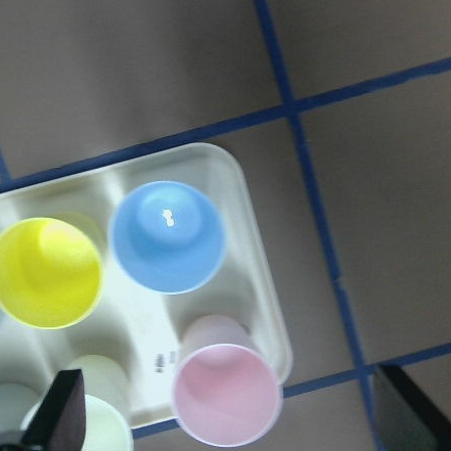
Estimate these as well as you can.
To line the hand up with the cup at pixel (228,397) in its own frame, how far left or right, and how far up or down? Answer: right 1.5 centimeters, then down 10.3 centimeters
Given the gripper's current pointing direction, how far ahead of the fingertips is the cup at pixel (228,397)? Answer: approx. 17.8 centimeters
